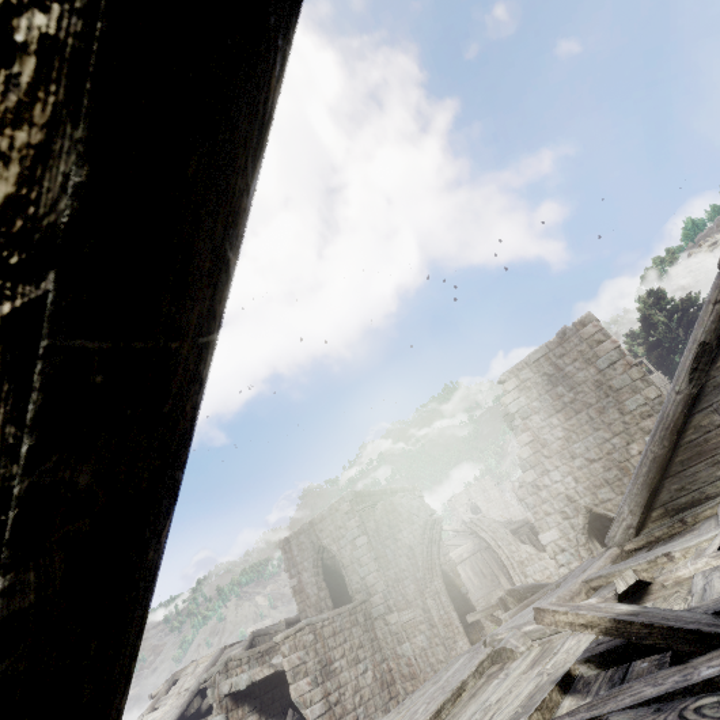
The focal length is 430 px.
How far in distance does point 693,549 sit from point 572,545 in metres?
10.8

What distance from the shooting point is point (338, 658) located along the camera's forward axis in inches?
648

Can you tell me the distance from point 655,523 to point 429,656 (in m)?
13.5

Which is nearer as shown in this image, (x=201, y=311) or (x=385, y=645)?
(x=201, y=311)

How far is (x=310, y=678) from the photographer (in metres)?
15.2

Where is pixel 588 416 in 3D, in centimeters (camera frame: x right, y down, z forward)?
(811, 201, 1506)

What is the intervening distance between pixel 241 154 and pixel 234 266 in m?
0.17

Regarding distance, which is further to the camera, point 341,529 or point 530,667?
point 341,529

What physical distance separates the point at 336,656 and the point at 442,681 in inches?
589

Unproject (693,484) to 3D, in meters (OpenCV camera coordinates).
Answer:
(5.77, 2.16, 7.28)

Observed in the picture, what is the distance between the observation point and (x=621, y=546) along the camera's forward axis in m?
7.67

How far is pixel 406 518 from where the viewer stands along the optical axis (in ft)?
62.4

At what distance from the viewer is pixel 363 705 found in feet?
52.2

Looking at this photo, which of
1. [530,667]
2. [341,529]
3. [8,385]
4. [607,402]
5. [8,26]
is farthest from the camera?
[341,529]

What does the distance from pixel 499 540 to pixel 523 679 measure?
46.1 feet

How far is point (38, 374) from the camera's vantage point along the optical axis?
0.52 m

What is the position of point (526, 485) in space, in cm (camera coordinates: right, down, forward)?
(627, 474, 1598)

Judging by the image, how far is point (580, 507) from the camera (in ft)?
48.0

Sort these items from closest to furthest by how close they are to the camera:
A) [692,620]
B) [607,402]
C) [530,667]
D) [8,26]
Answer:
[8,26] < [692,620] < [530,667] < [607,402]

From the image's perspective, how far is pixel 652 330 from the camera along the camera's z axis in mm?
53298

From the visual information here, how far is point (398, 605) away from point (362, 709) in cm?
388

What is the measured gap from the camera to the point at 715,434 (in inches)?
282

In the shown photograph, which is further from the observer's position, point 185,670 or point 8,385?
point 185,670
